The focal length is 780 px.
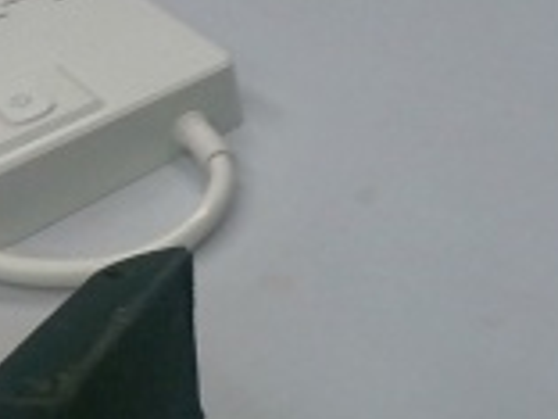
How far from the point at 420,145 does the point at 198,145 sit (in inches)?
2.77

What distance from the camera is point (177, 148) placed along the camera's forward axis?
249 mm

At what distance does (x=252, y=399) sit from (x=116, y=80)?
0.107 m

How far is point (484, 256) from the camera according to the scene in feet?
0.704

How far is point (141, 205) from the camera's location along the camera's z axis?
0.777 feet

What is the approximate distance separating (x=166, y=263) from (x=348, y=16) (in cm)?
23.6

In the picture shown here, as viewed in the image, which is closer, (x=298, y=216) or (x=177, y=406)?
(x=177, y=406)

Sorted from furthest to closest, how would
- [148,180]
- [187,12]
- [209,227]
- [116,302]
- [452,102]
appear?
[187,12], [452,102], [148,180], [209,227], [116,302]

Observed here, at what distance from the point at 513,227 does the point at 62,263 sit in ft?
0.409

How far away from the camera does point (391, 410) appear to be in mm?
181

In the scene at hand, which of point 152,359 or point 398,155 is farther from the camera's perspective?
point 398,155

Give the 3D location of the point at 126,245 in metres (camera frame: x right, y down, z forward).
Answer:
(-0.041, 0.010, 0.226)

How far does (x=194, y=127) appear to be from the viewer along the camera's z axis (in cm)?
24.1

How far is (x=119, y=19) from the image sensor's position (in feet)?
0.876

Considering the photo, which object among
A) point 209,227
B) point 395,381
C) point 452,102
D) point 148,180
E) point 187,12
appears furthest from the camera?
point 187,12

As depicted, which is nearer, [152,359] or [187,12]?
[152,359]

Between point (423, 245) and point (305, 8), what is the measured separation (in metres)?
0.134

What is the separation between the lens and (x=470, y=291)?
20.6 centimetres

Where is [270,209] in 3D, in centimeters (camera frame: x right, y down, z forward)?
(-0.2, 0.0, 23.3)

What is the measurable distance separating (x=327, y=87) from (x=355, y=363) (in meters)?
0.117

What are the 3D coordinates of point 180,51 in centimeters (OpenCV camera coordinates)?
(-2.9, -4.9, 25.1)

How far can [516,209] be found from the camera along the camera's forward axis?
0.227m

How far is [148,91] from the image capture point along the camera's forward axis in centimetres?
23.6
